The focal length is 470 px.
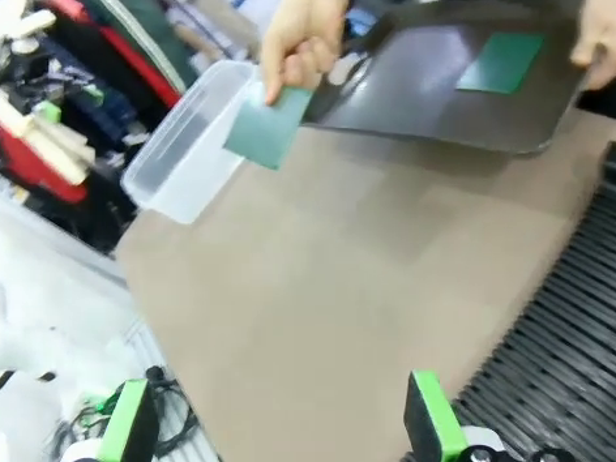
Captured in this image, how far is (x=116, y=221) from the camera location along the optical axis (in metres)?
2.408

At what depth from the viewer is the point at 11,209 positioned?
6.361ft

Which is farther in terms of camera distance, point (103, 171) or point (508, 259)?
point (103, 171)

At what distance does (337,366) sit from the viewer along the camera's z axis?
508 millimetres

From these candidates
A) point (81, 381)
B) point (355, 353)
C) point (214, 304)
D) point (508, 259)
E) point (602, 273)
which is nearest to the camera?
point (602, 273)

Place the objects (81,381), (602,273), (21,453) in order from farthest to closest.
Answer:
1. (21,453)
2. (81,381)
3. (602,273)

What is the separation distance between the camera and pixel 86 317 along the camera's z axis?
2002mm

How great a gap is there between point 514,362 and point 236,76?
0.744m

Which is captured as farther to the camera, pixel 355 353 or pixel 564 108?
pixel 355 353

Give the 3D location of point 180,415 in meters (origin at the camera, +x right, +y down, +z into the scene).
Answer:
(-0.232, 0.341, 0.803)

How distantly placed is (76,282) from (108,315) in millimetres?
245

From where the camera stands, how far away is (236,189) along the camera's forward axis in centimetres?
82.3

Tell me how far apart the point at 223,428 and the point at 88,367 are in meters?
0.490

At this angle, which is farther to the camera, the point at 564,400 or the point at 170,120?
the point at 170,120

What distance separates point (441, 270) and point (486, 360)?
12.7 centimetres

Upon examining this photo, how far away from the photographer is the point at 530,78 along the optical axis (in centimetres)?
46.2

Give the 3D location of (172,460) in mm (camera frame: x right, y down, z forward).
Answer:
(-240, 414, 759)

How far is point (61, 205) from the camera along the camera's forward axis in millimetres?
2102

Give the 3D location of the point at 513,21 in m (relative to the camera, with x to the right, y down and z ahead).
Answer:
(0.267, -0.270, 0.528)

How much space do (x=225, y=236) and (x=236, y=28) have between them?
2.767 meters

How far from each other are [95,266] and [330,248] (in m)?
1.853

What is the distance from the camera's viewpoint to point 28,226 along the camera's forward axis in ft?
6.312

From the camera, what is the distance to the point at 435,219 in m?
0.536
